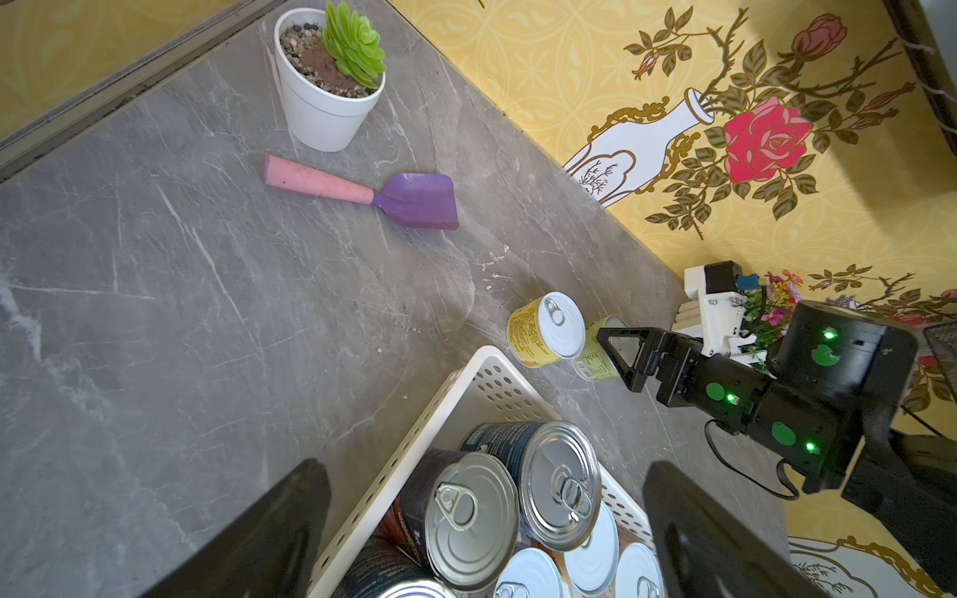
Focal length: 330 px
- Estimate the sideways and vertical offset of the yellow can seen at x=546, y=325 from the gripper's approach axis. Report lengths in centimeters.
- 7.5 cm right and 11.6 cm down
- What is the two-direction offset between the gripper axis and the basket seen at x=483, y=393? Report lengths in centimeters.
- 0.3 cm right and 16.5 cm down
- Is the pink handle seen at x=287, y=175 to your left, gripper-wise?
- yep
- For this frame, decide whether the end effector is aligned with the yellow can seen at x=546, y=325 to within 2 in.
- nope
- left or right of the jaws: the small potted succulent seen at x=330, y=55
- left
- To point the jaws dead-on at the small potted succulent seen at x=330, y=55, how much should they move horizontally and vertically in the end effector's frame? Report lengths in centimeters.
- 12.9 cm left and 12.7 cm up
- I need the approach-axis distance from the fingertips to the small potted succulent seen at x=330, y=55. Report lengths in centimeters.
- 27.8 cm
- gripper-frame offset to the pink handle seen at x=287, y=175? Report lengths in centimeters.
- 17.7 cm left, 3.8 cm up and 25.4 cm forward
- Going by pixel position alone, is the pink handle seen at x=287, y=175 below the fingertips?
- nope
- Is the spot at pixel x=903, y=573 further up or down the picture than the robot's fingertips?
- down
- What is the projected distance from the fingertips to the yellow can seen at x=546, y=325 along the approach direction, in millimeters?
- 258 mm
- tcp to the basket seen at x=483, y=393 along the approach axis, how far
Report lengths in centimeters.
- 20.9 cm
